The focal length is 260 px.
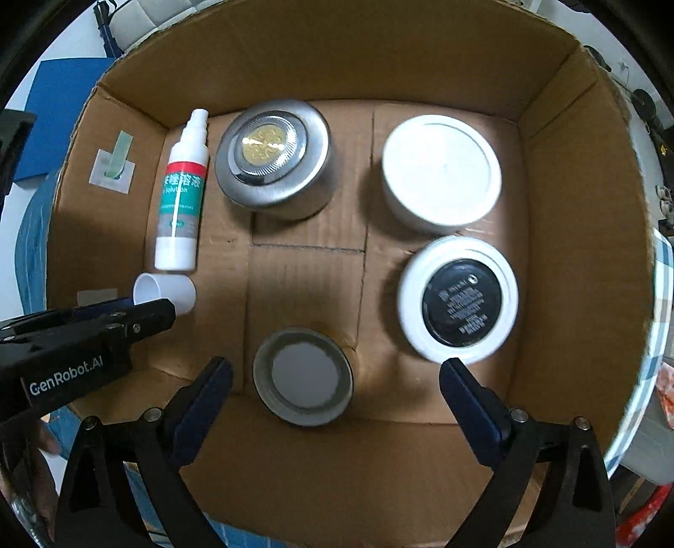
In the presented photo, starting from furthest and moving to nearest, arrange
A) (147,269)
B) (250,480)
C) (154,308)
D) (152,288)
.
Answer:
(147,269), (152,288), (154,308), (250,480)

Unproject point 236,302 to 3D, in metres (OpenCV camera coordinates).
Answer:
(-0.068, 0.012, 0.171)

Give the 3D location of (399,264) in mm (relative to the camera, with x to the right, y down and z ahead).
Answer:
(39, -13, 154)

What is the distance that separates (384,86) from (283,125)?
8.3cm

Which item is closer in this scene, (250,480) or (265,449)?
(250,480)

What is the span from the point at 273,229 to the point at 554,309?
184 mm

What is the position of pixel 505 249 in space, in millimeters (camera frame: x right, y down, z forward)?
(110, -24, 142)

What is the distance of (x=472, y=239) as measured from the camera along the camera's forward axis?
11.9 centimetres

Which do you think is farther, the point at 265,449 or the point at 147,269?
the point at 147,269

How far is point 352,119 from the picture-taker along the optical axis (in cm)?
15.2

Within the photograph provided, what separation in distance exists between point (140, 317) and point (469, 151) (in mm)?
185

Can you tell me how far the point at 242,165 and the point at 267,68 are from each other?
80 mm

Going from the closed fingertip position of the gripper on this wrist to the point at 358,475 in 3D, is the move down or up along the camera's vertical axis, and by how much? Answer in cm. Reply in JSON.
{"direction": "down", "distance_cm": 6.1}

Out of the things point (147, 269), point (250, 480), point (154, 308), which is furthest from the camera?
point (147, 269)

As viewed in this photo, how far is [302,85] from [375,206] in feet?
0.333

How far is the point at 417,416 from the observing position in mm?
156

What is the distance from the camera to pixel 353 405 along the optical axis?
0.534 ft

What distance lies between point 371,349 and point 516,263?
0.112 meters

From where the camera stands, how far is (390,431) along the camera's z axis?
14.9 centimetres

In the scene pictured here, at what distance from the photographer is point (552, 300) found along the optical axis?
114 mm

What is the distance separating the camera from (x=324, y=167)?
115mm

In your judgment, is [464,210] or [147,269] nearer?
[464,210]

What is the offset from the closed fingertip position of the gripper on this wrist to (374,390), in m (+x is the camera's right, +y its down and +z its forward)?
(0.024, 0.032, 0.031)

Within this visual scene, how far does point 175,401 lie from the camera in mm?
69

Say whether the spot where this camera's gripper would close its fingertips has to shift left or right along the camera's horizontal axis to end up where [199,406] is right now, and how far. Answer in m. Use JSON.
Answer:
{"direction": "left", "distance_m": 0.048}

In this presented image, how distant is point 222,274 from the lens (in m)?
0.171

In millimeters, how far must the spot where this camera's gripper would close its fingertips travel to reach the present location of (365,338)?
35
